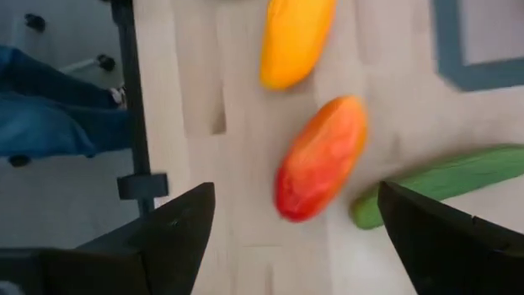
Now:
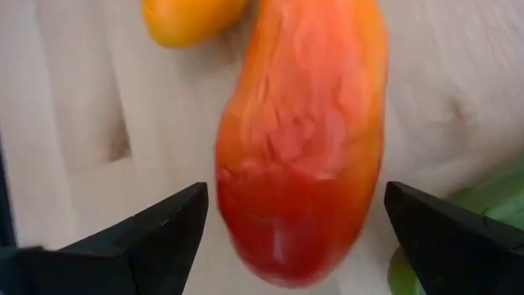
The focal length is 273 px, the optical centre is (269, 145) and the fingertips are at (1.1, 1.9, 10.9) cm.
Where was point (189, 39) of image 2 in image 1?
[280, 88]
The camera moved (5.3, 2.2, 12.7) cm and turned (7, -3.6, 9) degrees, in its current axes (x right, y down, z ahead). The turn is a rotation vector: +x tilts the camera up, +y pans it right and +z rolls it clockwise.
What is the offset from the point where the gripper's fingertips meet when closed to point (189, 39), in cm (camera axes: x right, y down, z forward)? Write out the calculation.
In image 1: (280, 88)
Lens distortion: small
With the camera's turn undone = (280, 88) rotated by (-7, 3.6, -9) degrees = (290, 120)
Disparity in x = 290 − 189 = 101 px
Pixels from centre = 290 − 269 = 21 px
Depth = (focal length × move right − pixels from centre × move ahead) ÷ disparity = (273 × 5.3 − 21 × 12.7) ÷ 101 = (1446.9 − 266.7) ÷ 101 = 1180.2 ÷ 101 = 11.7 cm
Right of the camera = (x − centre x) × depth ÷ focal length = (189 − 269) × 11.7 ÷ 273 = -3.4 cm
Down from the camera = (y − centre y) × depth ÷ focal length = (39 − 145) × 11.7 ÷ 273 = -4.5 cm
Offset = (right, down, depth) − fingertips = (-3.4, -4.5, 11.7) − (1.1, 1.9, 10.9) = (-4.5, -6.4, 0.8) cm
Between the fingers? no
